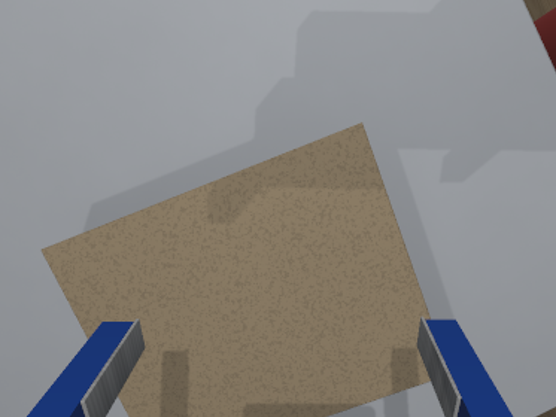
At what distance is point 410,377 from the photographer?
21.2cm

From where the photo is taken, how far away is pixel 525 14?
0.724ft

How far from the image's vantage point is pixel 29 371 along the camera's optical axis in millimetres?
278

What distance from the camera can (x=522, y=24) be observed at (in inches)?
8.72

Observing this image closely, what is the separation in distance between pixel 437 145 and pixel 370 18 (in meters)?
0.085

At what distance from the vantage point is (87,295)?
0.226 meters

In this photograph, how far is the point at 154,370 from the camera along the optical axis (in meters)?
0.227

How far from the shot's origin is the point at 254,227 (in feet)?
0.695

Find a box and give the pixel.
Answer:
(255, 300)

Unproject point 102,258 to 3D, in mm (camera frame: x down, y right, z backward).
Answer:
(29, -97, -222)

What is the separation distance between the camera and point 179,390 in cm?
22.7

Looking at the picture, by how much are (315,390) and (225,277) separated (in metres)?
0.087

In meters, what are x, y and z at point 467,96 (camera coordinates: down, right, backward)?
(-0.069, 0.117, -0.229)
